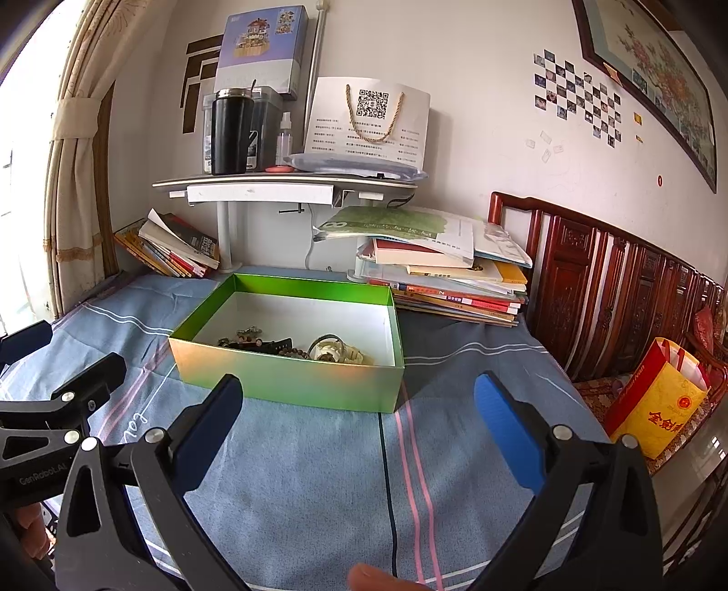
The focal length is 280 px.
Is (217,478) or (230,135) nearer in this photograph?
(217,478)

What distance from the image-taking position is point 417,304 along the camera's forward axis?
49.3 centimetres

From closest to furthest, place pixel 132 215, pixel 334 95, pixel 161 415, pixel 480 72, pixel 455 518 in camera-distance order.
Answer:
pixel 455 518 < pixel 161 415 < pixel 334 95 < pixel 480 72 < pixel 132 215

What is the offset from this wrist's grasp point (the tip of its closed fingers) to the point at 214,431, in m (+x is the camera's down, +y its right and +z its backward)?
(0.009, -0.050, 0.052)

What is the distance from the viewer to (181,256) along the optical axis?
544mm

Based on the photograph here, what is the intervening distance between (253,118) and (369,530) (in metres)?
0.622

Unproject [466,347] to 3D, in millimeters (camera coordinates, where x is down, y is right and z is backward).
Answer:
(80, 163, -402)

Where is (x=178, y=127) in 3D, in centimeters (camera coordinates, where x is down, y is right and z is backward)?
(-45.5, -49.3, -54.0)

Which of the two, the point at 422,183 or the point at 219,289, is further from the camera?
the point at 422,183

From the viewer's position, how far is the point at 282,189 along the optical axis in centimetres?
36.7

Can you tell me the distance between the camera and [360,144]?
48.4cm

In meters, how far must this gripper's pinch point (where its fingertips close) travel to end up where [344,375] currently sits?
0.153

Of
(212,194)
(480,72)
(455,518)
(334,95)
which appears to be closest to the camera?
(455,518)

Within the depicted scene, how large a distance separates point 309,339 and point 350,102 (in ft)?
1.432

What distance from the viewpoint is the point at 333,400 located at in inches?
11.50

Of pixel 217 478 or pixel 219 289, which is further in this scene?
pixel 219 289

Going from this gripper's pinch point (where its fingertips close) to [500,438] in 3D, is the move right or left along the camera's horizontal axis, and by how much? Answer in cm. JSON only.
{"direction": "right", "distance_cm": 4.8}

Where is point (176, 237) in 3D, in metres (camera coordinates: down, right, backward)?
(-0.129, -0.407, -0.518)

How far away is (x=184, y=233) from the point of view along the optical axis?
577mm

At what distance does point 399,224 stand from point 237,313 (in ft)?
1.019

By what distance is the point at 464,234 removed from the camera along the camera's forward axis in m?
0.445

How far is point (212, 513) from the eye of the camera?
0.534 feet

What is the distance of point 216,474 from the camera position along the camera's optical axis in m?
0.201

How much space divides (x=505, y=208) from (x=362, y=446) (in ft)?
2.181

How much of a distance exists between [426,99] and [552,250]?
0.535m

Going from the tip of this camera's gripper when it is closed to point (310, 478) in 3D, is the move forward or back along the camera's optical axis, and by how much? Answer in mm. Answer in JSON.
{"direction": "forward", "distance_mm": 89}

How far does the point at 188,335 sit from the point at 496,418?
0.353m
